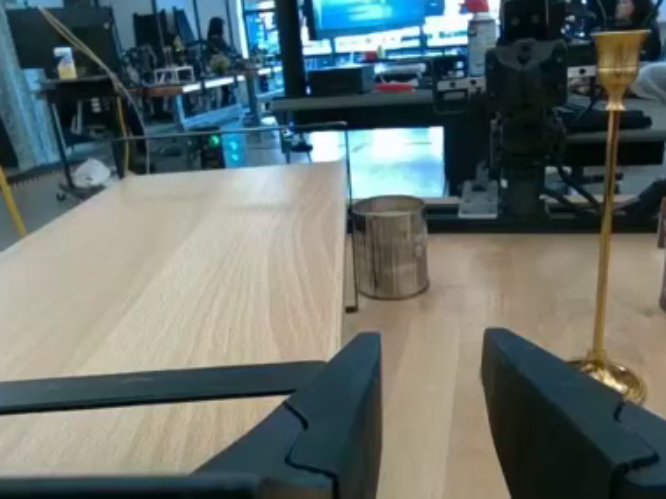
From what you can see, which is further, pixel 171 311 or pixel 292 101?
pixel 292 101

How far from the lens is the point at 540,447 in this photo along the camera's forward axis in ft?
0.247

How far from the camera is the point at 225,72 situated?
496.3cm

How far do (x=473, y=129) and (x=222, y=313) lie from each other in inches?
33.62

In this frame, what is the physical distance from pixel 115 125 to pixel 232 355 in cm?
458.4

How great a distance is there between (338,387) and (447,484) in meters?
0.287

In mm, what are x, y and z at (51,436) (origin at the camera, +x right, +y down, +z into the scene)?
(-81, 54, 171)

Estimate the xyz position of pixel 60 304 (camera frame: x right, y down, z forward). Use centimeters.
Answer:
(-11.8, 2.4, 25.6)

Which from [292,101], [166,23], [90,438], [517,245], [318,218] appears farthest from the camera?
[166,23]

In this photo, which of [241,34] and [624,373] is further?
[241,34]

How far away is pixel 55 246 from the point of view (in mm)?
335

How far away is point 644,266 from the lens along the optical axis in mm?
592

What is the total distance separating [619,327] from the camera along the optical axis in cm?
47.9

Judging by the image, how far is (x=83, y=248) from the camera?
0.328 meters

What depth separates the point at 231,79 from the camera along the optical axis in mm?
4965

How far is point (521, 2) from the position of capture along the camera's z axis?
53.3 cm

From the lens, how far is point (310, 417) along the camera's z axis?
0.070 metres

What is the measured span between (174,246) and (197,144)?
167.92 inches

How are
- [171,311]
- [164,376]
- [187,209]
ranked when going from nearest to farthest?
[164,376] < [171,311] < [187,209]

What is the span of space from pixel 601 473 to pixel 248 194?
0.377 metres

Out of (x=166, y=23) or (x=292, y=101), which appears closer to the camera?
(x=292, y=101)

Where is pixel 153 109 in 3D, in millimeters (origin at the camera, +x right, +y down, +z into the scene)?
(-1441, -1131, 4708)
